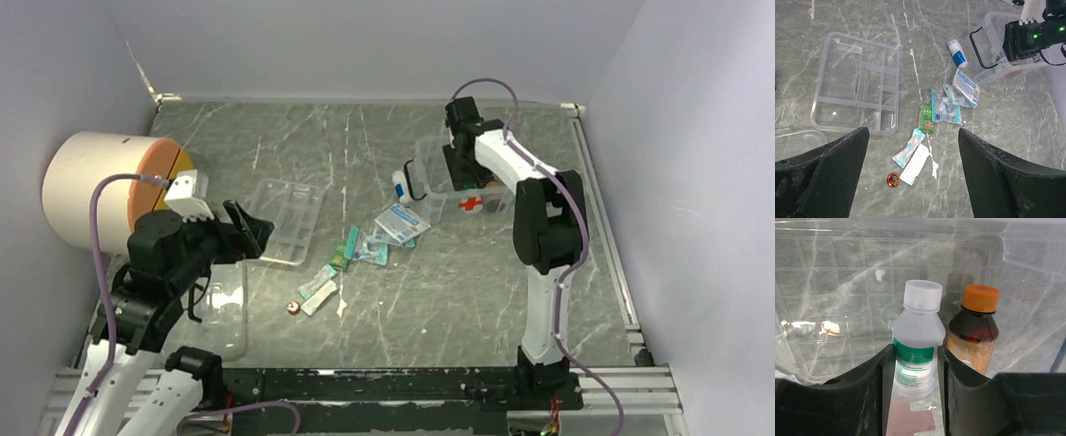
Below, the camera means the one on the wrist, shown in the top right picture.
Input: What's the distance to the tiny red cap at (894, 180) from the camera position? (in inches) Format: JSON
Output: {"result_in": 13.8}
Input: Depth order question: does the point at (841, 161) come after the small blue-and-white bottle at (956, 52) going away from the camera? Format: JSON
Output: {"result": false}
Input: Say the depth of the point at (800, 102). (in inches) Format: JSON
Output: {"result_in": 12.8}
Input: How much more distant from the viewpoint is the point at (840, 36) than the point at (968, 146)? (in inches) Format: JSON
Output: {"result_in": 10.9}
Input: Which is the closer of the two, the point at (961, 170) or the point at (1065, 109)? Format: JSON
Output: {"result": "point at (961, 170)"}
